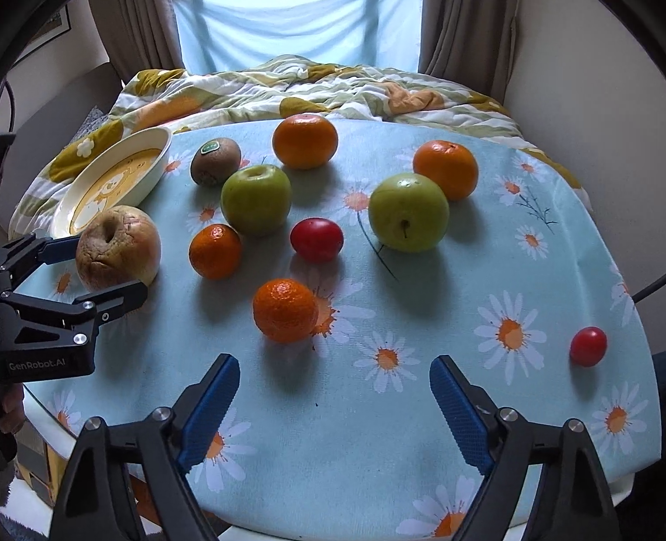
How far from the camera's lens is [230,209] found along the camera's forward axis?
166mm

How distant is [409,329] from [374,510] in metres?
0.110

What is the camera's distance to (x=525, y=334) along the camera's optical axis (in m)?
0.148

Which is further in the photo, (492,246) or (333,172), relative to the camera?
(333,172)

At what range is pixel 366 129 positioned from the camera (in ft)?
0.930

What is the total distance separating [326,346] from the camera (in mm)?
151

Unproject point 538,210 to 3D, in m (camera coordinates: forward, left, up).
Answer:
(0.216, -0.215, 0.067)

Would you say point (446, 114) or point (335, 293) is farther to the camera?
point (446, 114)

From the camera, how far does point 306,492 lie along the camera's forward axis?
0.104 metres

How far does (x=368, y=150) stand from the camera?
25.7 cm

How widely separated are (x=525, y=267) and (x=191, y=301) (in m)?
0.257

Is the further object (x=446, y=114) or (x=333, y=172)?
(x=446, y=114)

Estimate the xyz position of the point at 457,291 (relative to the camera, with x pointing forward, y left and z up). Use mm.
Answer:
(169, -85, -13)

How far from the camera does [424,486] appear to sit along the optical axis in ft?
0.338

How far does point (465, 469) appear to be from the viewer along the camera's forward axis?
4.15 inches

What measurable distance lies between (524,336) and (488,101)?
3.565 ft

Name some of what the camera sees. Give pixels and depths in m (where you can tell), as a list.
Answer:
- wrinkled apple (118, 248): 0.132 m
- plate (153, 172): 0.213 m
- small tomato (587, 346)
- mandarin (285, 310): 0.132 m
- cloth (376, 447): 0.118 m

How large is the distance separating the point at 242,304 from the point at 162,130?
0.277 meters
